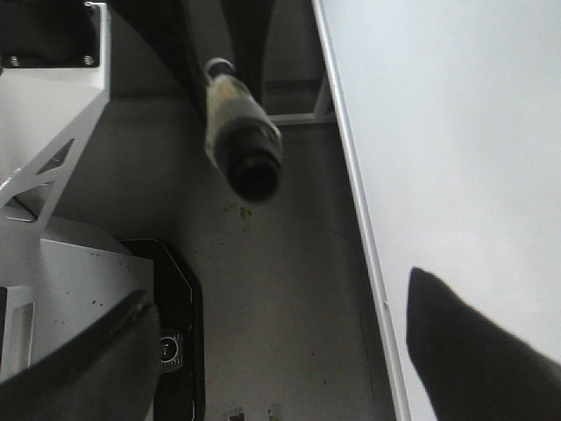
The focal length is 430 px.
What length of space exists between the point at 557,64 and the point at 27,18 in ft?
1.497

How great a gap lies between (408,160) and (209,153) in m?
0.352

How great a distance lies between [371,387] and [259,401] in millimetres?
268

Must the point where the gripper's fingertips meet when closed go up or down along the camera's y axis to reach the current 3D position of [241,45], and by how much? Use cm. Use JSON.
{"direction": "up", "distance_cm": 9.1}

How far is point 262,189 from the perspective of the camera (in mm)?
134

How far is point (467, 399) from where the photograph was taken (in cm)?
8.4

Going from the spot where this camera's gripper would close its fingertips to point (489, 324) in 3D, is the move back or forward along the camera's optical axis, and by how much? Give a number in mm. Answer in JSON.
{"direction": "back", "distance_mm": 29}

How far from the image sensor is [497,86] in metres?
0.390

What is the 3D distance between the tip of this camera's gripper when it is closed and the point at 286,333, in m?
1.003

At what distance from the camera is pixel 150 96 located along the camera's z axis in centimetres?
127.8

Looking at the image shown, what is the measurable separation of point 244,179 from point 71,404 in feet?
0.254

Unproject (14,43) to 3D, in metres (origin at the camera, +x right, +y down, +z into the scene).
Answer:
(-0.249, -0.148, 0.411)

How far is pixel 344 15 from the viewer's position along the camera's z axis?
1.857ft

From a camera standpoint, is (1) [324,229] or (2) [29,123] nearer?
(2) [29,123]

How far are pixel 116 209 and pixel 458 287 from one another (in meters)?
0.957

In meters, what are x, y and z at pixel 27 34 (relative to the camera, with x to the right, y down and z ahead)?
(-0.233, -0.154, 0.405)

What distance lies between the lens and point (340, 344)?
1075mm

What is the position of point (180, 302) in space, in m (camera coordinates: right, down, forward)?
(-0.217, 0.226, 0.962)

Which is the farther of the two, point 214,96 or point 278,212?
point 278,212

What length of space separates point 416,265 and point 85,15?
1.407 feet

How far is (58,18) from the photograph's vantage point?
1.363ft

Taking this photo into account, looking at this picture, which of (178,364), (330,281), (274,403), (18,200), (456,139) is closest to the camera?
(456,139)

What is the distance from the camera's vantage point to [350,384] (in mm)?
1041

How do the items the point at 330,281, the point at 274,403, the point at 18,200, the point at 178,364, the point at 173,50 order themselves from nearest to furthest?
the point at 173,50
the point at 18,200
the point at 178,364
the point at 274,403
the point at 330,281

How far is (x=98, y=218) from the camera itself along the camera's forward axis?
113.1 centimetres

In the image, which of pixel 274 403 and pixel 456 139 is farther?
pixel 274 403

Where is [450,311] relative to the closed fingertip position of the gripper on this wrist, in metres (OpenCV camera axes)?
(0.034, -0.008, -0.025)
